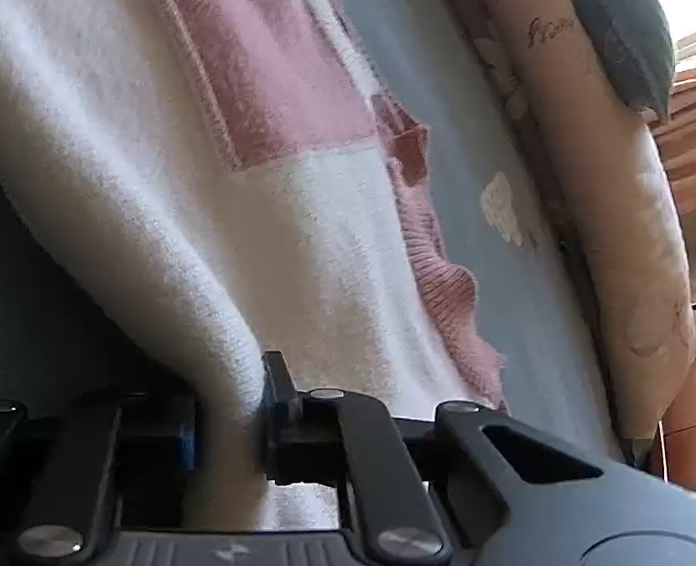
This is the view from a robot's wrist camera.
<question>Tell me if the spot at pixel column 195, row 209 is nearer to the camera than 0.07m.</question>
<answer>No.</answer>
<question>Where along the depth axis is the spot at pixel column 36, row 212, counting from the camera?</question>
<answer>0.105m.</answer>
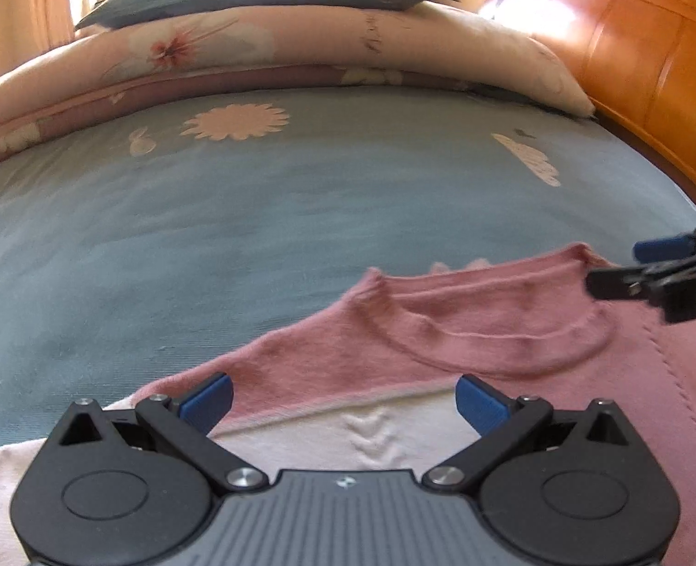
<question>Tell me if the spot at pixel column 139, row 256 is nearer to the camera than 0.1m.</question>
<answer>No.</answer>
<question>Where along the depth axis is the spot at pixel column 484, row 146, counting from the camera?</question>
<answer>0.395m.</answer>
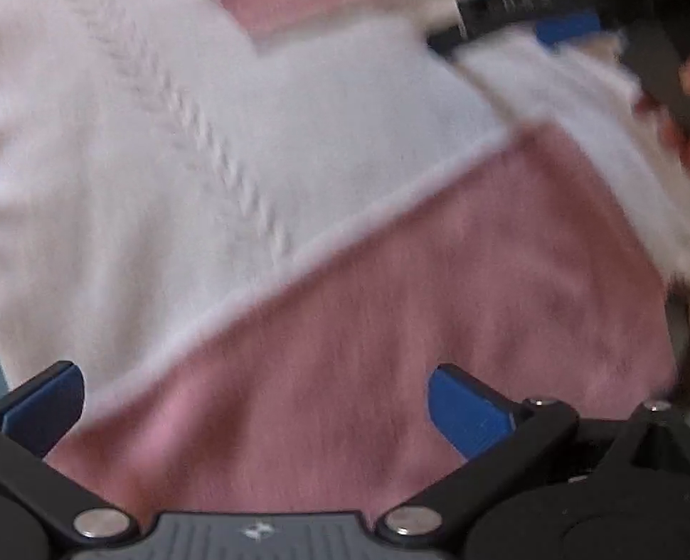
<question>Tell me if the spot at pixel column 135, row 337 is nearer to the camera than 0.08m.</question>
<answer>No.</answer>
<question>Where along the depth axis is the spot at pixel column 183, row 257, counting from the camera?</question>
<answer>0.179m.</answer>
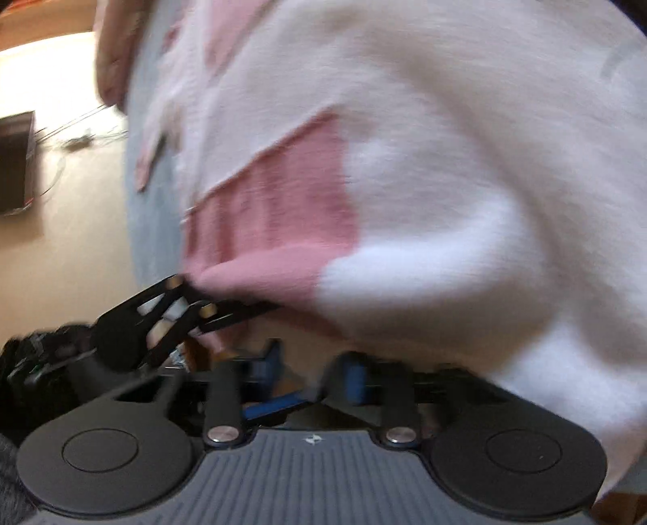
<question>Tell me if the spot at pixel column 285, row 435 is nearer to the camera than 0.1m.</question>
<answer>Yes.</answer>
<question>Where along the depth axis is the spot at pixel column 405, row 386, counting from the camera?</question>
<answer>0.078m.</answer>
